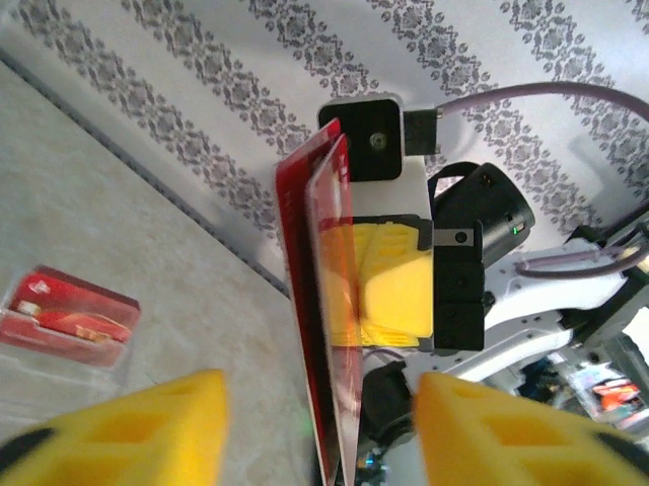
- How far away does the card at (327, 334) sit from the point where this was shot (centimeters)? Number only.
= 8.6
- How far away does point (426, 414) sit from the point where this was shot (centimeters)? Number only.
= 8.7
- How far away does point (94, 250) sit from the point where this was shot (centimeters)? Number only.
= 47.1
